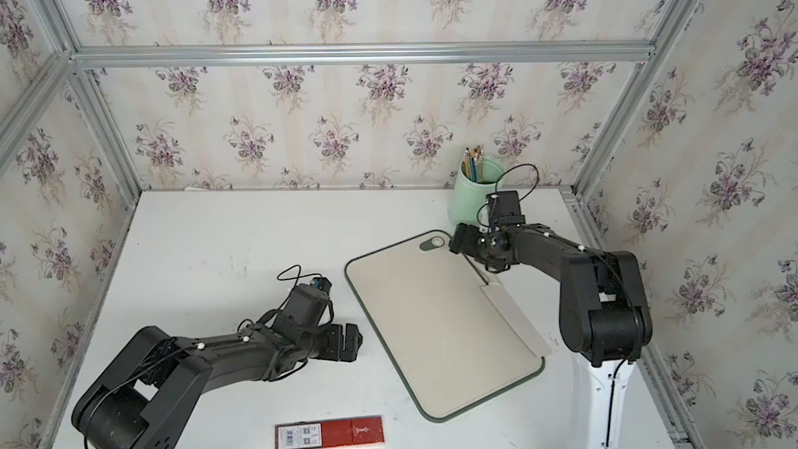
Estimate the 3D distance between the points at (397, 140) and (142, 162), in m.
0.655
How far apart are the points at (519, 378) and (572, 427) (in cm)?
24.0
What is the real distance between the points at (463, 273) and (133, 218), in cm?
81.4
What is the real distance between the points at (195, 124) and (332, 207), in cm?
39.4
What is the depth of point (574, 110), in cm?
110.6
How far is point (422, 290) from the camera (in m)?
1.015
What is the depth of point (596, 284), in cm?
64.2
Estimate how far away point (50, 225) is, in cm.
93.2
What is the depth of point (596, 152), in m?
1.179
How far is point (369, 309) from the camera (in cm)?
98.9
